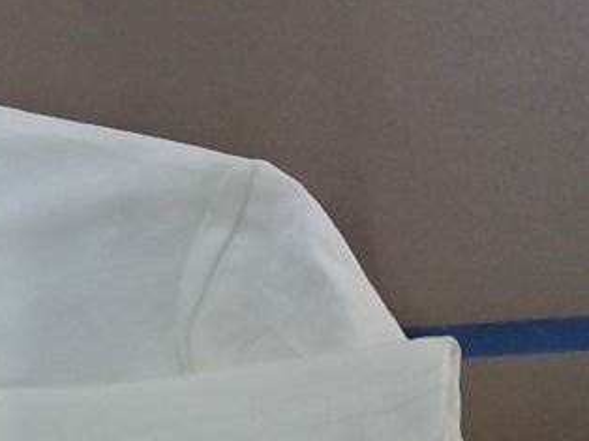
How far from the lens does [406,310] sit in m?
0.259

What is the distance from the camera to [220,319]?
0.268 meters

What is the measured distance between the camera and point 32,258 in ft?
0.947

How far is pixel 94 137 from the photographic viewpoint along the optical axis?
29.8 cm

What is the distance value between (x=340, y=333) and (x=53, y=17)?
0.525 feet

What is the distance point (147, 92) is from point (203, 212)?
0.051m

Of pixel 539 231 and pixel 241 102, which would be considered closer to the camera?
pixel 539 231

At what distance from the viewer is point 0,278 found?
0.946 ft

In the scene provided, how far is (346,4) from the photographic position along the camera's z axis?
0.973 feet

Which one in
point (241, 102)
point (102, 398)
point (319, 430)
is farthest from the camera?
point (241, 102)

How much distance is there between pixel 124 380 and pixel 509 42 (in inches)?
6.38

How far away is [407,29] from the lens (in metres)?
0.289

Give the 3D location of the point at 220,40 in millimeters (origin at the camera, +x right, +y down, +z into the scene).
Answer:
(-26, -62, 303)

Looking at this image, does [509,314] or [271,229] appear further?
[271,229]

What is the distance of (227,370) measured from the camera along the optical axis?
0.259 meters

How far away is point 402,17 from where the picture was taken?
0.290 meters

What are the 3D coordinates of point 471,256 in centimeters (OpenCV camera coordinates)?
(5.4, 1.1, 26.0)

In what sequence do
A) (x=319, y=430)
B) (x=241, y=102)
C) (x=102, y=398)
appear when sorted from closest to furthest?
(x=319, y=430) → (x=102, y=398) → (x=241, y=102)

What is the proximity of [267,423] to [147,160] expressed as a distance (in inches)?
3.86

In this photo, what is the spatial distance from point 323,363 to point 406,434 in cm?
3.2

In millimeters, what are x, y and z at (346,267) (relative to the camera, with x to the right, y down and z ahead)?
(16, 14, 264)
